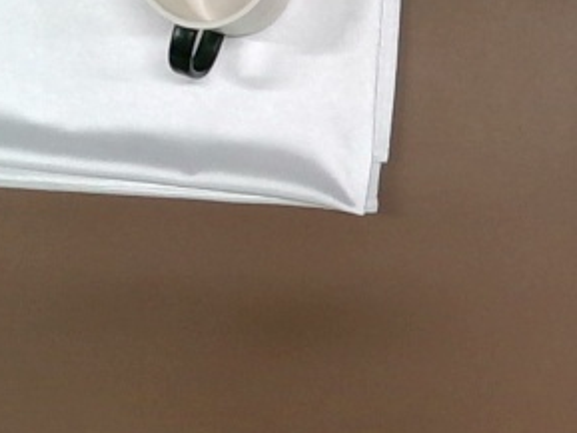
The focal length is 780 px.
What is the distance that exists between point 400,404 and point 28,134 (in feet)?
1.132

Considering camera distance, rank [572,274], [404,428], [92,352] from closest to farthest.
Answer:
1. [572,274]
2. [404,428]
3. [92,352]

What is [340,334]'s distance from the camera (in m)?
0.592

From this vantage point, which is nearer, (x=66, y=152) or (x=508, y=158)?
(x=508, y=158)

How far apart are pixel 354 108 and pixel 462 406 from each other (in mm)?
239

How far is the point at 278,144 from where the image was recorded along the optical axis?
57.6 cm

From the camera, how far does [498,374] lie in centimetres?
57.1

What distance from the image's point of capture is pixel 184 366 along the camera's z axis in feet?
2.032

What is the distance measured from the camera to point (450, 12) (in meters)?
0.549

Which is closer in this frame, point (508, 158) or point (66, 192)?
point (508, 158)

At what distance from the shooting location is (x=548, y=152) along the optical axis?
1.790 feet

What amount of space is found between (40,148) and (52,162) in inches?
0.54

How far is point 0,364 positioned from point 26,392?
3.0 cm

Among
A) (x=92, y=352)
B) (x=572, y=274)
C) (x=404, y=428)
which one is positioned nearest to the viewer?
(x=572, y=274)

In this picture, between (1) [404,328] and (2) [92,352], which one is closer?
(1) [404,328]

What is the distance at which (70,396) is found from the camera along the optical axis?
0.641 meters

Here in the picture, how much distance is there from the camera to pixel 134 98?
0.598 m

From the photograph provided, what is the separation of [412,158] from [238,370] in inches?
8.26

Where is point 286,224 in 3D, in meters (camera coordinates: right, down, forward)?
(0.000, 0.006, 0.591)

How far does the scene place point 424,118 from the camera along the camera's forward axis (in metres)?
0.562

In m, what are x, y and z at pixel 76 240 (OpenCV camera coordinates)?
(-0.158, 0.018, 0.625)

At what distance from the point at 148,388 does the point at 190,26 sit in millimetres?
284

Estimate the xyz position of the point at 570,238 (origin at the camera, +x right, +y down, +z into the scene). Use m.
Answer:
(0.208, 0.017, 0.549)
